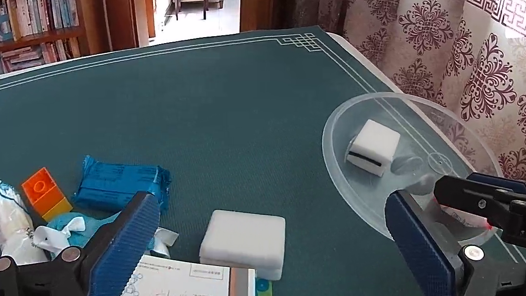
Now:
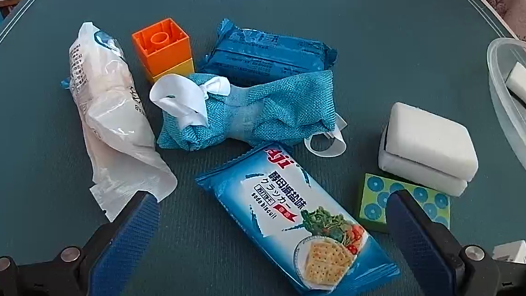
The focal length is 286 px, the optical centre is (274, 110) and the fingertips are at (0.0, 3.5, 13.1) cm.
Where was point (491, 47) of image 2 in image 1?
[331, 119]
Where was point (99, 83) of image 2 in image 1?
[7, 229]
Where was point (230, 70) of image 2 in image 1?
[91, 203]
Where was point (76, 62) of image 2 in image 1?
out of view
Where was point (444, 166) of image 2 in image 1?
[250, 262]
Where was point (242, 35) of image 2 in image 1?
[98, 170]
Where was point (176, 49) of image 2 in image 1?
[51, 195]
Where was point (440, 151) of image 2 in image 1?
[243, 252]
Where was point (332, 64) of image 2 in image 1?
[168, 183]
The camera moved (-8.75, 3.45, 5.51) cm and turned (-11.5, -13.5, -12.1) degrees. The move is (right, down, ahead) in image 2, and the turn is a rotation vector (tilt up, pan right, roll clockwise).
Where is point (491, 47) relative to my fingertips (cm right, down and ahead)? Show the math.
In image 1: (331, 119)
Lens distortion: too large to triangulate
Estimated depth: about 22.8 cm
Right of the camera: about 22.5 cm
Down from the camera: about -6.6 cm
Offset = (right, down, depth) - fingertips = (22.5, -6.6, 22.8) - (0.0, 3.5, 13.1) = (22.5, -10.1, 9.7) cm
Between the fingers? no
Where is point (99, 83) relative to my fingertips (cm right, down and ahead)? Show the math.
In image 1: (7, 229)
Lens distortion: too large to triangulate
Estimated depth: about 14.5 cm
Right of the camera: about -10.3 cm
Down from the camera: about -1.6 cm
Offset = (right, down, depth) - fingertips = (-10.3, -1.6, 14.5) - (0.0, 3.5, 13.1) = (-10.3, -5.1, 1.4) cm
Between the fingers? no
